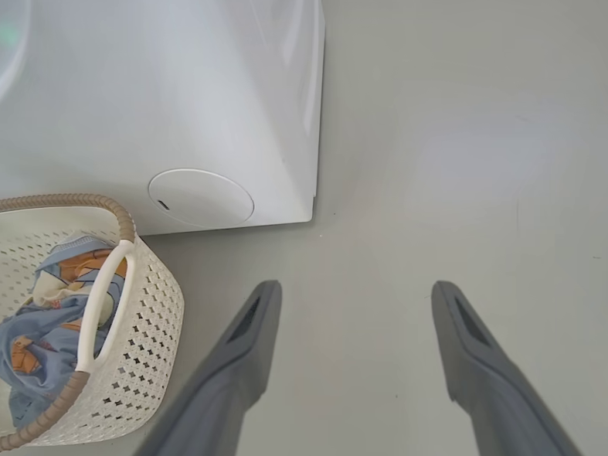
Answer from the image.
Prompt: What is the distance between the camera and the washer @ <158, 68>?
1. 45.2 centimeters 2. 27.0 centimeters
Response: 2

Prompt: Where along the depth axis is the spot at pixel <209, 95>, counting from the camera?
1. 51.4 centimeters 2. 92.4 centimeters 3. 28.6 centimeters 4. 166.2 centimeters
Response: 3

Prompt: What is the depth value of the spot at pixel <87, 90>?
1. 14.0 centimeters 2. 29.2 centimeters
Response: 2

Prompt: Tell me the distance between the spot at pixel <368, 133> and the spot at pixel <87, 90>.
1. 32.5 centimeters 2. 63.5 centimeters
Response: 1

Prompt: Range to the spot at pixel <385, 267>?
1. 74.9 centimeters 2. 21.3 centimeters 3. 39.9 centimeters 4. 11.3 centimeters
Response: 3

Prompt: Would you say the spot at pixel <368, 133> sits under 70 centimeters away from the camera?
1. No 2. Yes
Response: 2

